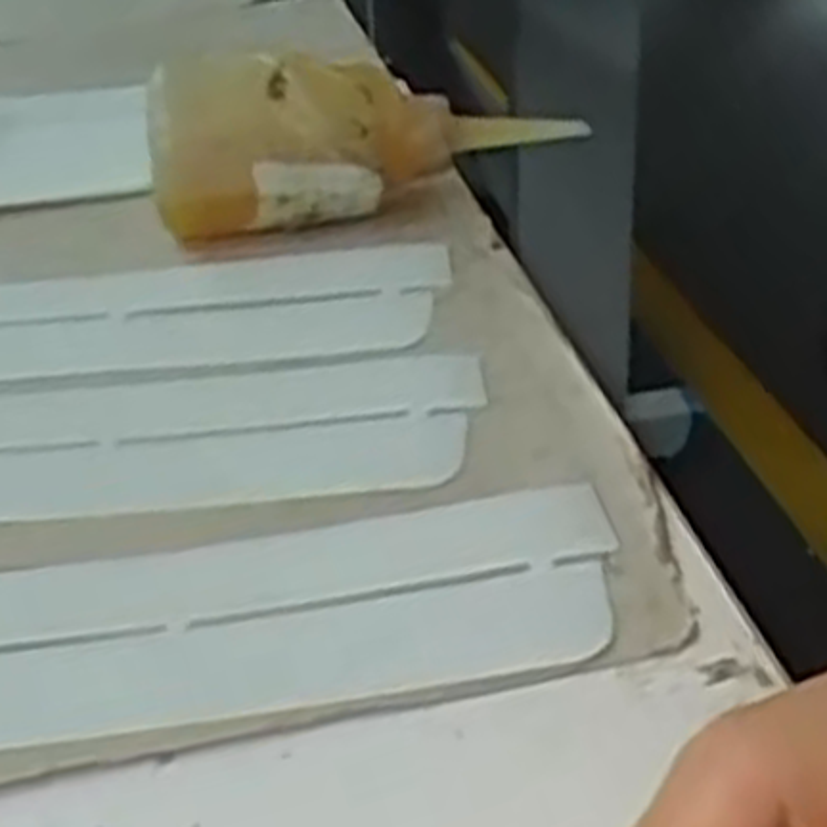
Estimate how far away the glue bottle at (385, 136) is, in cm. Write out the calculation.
Endpoints: (153, 192), (588, 127)
Physical span ≈ 16.6 cm
Apparent span = √((588 − 153)² + (192 − 127)²) = 440 px
Focal length ≈ 1510 px
Depth = focal length × physical span / apparent span = 1510 × 16.6 / 440 = 57.0 cm
